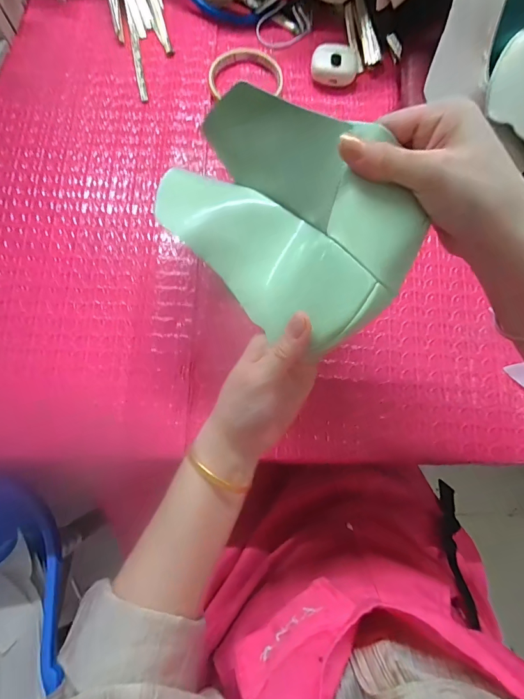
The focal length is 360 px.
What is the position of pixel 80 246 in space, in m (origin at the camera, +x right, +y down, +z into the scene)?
(-0.190, -0.108, 0.379)

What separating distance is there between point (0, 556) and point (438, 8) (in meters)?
0.96

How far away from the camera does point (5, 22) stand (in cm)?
42.5

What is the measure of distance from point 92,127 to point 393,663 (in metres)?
0.56

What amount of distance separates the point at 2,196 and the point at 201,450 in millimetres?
361

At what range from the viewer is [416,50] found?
1.400 ft

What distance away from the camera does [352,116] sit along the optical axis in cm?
42.8

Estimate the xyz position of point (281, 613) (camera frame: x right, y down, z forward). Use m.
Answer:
(0.017, 0.226, 0.310)

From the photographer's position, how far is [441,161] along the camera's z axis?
0.593 feet

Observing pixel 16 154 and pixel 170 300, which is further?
pixel 16 154

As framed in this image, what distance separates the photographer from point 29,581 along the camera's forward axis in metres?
0.53

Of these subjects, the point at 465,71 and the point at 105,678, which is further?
the point at 465,71

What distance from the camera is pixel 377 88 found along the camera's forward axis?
0.44 meters

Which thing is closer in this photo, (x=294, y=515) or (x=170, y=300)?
(x=170, y=300)

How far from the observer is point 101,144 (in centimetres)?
41.0

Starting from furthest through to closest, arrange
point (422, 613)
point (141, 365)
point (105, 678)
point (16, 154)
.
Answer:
1. point (16, 154)
2. point (141, 365)
3. point (422, 613)
4. point (105, 678)

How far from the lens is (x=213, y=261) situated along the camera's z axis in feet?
0.82

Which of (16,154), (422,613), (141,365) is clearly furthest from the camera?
(16,154)

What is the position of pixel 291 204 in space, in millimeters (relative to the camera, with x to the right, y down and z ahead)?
(20, -99, 246)

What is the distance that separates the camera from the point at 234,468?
0.25 metres

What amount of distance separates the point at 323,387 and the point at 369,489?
0.688ft

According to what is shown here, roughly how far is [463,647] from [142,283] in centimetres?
38.2

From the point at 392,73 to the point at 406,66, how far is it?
0.01 meters
